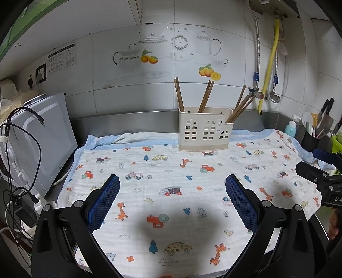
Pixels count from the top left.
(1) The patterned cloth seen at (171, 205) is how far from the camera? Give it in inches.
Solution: 10.8
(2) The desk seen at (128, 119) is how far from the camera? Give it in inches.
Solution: 19.6
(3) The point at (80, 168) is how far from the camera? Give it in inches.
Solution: 14.1
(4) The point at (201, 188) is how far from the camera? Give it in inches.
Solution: 12.5
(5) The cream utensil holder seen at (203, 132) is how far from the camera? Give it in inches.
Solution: 16.9
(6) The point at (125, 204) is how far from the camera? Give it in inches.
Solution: 10.6
